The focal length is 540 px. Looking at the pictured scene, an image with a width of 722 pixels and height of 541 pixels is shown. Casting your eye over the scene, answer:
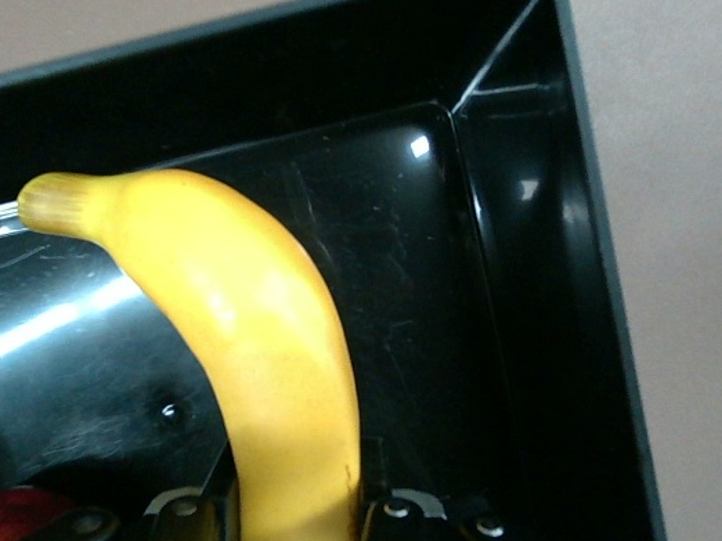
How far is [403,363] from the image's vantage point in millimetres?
235

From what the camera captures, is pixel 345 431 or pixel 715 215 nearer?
pixel 345 431

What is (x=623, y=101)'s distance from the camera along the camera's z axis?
233mm

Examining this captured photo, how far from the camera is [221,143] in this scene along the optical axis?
0.22 metres

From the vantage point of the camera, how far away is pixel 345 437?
13.5 centimetres

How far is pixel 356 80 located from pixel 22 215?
11.5 centimetres

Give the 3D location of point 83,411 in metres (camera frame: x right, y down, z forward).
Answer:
(-0.125, 0.064, 0.233)

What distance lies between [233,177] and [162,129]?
0.04 meters

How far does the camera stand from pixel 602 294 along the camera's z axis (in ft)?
0.50

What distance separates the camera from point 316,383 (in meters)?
0.13

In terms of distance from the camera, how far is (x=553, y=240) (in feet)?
0.57

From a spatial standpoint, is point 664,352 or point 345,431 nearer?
point 345,431

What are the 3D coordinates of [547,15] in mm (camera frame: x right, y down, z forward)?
(49, -67, 144)

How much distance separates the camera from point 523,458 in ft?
0.78

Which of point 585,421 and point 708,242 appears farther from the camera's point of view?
point 708,242

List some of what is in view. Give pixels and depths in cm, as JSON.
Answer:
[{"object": "box", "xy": [540, 291], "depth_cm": 19.0}, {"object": "banana", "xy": [256, 360], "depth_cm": 12.9}]

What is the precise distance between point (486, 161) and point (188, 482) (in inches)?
7.43

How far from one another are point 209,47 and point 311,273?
64 mm
